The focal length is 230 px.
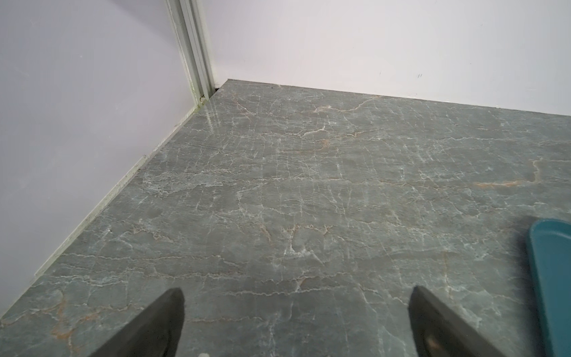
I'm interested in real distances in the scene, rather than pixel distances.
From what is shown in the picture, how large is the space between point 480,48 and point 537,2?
70 mm

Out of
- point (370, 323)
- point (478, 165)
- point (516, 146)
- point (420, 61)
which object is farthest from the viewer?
point (420, 61)

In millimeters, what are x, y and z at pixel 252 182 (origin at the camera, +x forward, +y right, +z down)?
(267, -39, 4)

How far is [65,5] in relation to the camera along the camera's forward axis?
0.770 ft

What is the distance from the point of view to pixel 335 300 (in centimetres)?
18.2

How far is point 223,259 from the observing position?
8.16 inches

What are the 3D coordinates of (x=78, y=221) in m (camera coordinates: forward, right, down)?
(0.264, -0.235, 0.046)

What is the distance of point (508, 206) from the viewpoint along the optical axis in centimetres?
23.6

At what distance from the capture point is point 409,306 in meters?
0.095

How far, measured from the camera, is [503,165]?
27.7 cm

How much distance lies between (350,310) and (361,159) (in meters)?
0.170

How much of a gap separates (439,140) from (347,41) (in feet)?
0.691

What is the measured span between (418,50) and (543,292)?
0.335 meters

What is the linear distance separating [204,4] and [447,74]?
0.427 metres

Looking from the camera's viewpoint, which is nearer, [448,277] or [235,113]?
[448,277]

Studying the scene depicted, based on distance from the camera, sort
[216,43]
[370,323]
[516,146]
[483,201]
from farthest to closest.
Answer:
[216,43], [516,146], [483,201], [370,323]

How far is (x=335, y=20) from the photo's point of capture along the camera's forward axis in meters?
0.361

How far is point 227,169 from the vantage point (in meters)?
0.283

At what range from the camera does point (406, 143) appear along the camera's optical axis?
1.015ft

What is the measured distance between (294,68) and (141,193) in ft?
1.055

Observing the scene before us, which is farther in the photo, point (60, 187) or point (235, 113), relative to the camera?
point (235, 113)

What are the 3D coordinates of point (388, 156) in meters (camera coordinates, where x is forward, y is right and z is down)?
(0.292, 0.135, -0.027)

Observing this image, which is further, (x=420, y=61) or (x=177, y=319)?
(x=420, y=61)
